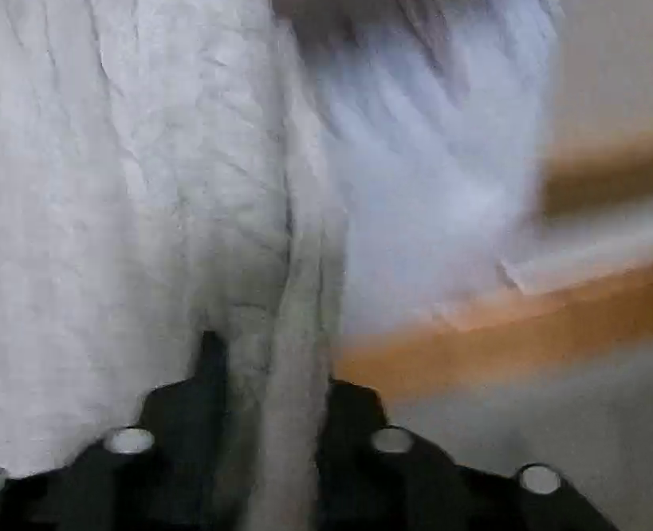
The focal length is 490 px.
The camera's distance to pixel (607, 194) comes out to 0.56 meters.
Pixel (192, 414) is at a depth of 0.09 meters.
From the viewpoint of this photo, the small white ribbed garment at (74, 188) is 0.15 meters away.
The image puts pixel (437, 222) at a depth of 0.42 meters.
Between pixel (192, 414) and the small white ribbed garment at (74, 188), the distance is 0.10 meters.
